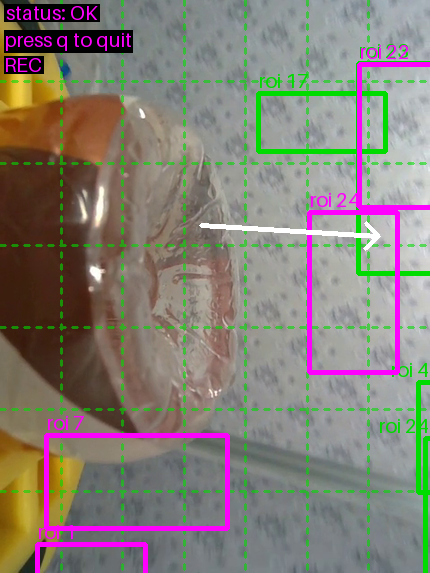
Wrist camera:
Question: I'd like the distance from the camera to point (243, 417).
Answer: Approximately 64.9 centimeters.

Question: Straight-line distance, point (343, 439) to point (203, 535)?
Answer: Approximately 26.5 centimeters.

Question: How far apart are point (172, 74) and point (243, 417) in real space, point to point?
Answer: Approximately 66.6 centimeters.

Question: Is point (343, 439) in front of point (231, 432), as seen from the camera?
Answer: Yes.

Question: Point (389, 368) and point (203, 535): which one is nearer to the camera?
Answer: Point (203, 535).

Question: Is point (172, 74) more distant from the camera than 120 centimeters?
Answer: No.

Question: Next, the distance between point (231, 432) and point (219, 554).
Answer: Approximately 24.2 centimeters.

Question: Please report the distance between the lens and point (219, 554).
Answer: Approximately 42.7 centimeters.

